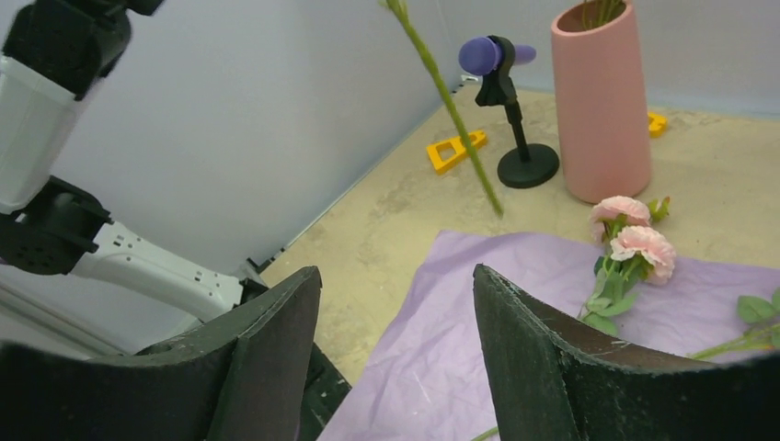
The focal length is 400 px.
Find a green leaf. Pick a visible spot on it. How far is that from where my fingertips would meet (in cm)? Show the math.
Where the fingertips would meet: at (392, 296), depth ~ 14.8 cm
Green leaf: at (624, 303), depth ~ 44.8 cm
Ahead = object depth - fingertip depth = 44.8 - 14.8 = 30.0 cm
Right of the fingertips ~ 25.8 cm
Down from the fingertips ~ 6.2 cm
Total distance = sqrt(ahead**2 + right**2 + down**2) = sqrt(30.0**2 + 25.8**2 + 6.2**2) = 40.1 cm
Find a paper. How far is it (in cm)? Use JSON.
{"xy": [418, 399], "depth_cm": 52.8}
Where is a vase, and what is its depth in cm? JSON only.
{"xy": [597, 54], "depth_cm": 45.4}
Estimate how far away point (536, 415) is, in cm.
8.0
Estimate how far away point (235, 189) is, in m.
0.829
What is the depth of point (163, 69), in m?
0.677
